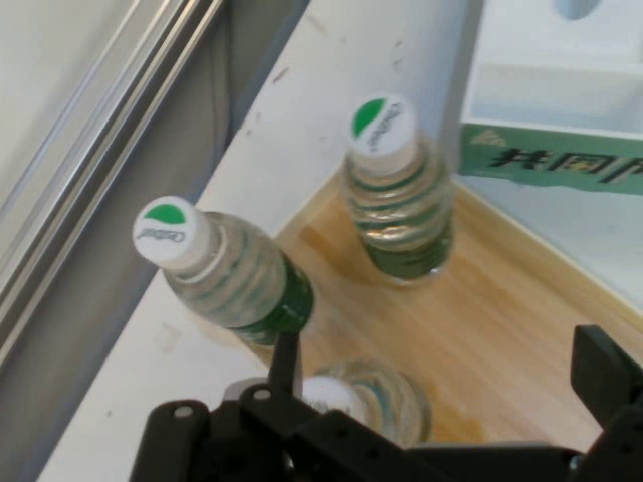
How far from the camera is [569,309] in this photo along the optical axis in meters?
0.405

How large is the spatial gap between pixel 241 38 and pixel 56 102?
0.344 m

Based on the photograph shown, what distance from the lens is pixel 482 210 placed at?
432 mm

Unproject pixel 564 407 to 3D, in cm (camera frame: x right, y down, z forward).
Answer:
(15.4, 10.6, 38.9)

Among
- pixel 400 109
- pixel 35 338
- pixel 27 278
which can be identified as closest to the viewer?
pixel 400 109

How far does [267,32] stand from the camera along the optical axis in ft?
2.906

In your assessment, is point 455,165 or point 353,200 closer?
point 353,200

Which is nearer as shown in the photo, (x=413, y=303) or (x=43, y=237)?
(x=413, y=303)

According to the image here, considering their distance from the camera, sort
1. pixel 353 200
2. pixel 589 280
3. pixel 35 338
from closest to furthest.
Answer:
pixel 353 200 → pixel 589 280 → pixel 35 338

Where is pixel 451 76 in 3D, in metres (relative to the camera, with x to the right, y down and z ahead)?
(0.102, -0.129, 0.481)

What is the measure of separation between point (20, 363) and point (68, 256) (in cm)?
13.5

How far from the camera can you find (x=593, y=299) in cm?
40.1

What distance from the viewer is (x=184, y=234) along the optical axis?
27.6 centimetres

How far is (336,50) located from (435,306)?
0.235 meters

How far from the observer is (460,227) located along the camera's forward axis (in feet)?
1.445

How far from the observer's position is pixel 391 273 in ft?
1.316

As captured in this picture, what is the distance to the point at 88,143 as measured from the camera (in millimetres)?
544

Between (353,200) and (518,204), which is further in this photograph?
(518,204)

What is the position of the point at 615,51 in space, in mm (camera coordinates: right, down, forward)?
(178, -115, 372)

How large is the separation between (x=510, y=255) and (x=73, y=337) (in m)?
0.490

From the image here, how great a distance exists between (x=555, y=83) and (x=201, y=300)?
26.0cm

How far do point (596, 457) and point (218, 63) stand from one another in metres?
0.793

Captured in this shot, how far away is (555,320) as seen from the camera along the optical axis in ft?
1.331
